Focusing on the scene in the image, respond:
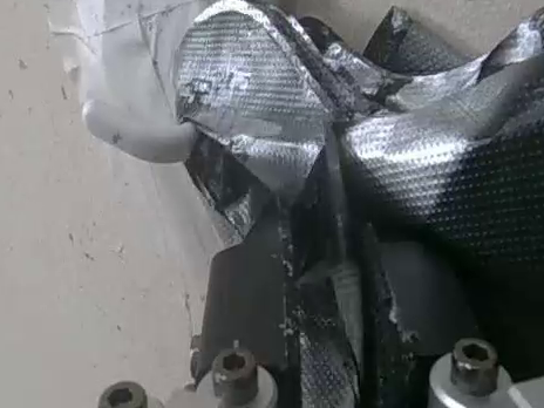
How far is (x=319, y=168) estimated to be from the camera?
115mm

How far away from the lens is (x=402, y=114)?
107 millimetres

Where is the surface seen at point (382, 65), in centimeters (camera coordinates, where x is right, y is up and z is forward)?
(2.6, 2.5, 13.5)

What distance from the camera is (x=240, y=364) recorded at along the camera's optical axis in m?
0.088

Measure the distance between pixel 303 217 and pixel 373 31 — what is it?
0.138 ft

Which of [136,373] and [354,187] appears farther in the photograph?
[136,373]

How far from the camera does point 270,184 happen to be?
0.121 m

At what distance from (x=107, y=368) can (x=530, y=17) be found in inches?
8.10

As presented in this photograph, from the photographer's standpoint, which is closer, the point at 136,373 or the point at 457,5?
the point at 457,5

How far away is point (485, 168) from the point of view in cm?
9.9

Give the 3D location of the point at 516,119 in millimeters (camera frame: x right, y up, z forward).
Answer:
(41, 11, 96)

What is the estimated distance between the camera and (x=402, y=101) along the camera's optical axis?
11.5cm

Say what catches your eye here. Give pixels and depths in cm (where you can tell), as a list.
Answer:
- trash bag (326,323)
- silver clip (251,89): 12.0 cm

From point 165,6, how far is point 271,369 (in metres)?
0.093

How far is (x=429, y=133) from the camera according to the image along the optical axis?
103 mm

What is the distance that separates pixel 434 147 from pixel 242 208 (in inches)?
1.72

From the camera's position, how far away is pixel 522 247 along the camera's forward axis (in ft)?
0.331
